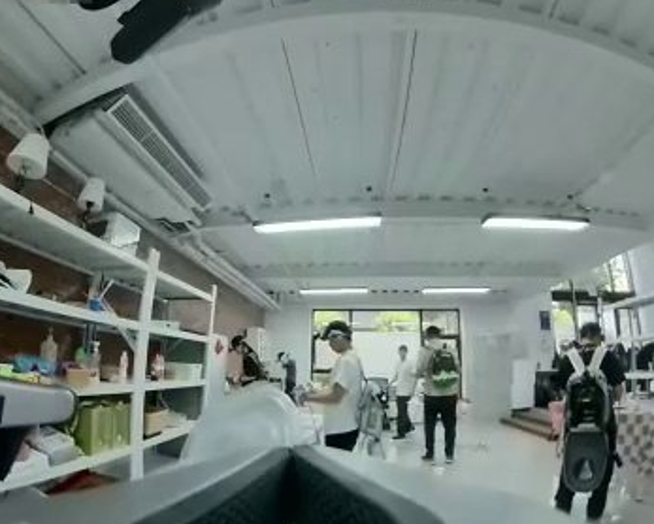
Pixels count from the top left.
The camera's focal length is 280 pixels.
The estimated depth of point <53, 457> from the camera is 2.7 feet.
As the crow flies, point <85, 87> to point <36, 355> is 5.6 feet.
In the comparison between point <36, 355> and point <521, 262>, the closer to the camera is point <36, 355>.
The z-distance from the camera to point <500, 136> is 6.6 feet.
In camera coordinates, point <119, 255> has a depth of 5.0 feet.
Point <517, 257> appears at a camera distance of 13.7 feet.
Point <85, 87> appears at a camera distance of 3.9 feet.
